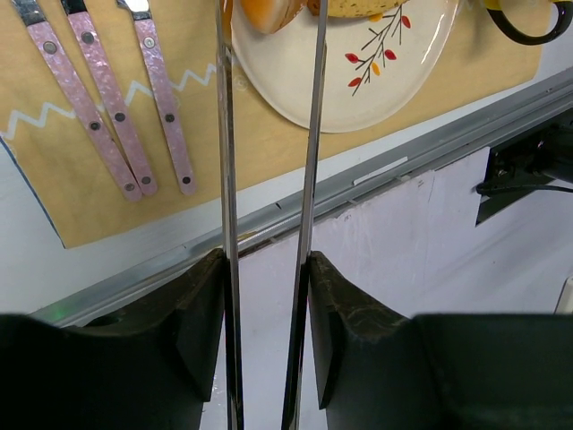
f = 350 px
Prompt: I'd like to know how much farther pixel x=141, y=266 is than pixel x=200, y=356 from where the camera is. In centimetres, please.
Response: 18.2 centimeters

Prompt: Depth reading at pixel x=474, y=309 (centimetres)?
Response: 61.8 centimeters

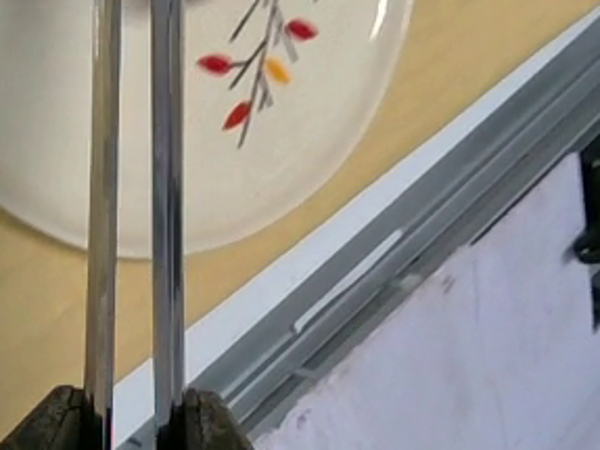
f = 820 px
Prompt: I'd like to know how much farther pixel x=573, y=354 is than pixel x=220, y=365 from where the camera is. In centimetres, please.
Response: 19.1 centimeters

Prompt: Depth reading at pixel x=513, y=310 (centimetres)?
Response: 44.2 centimeters

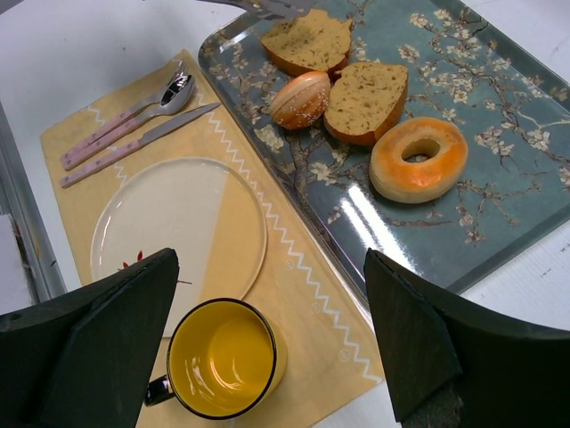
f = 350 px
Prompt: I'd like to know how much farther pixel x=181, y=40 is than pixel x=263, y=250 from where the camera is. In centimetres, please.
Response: 14.0 centimeters

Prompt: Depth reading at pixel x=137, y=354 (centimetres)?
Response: 10.8 centimeters

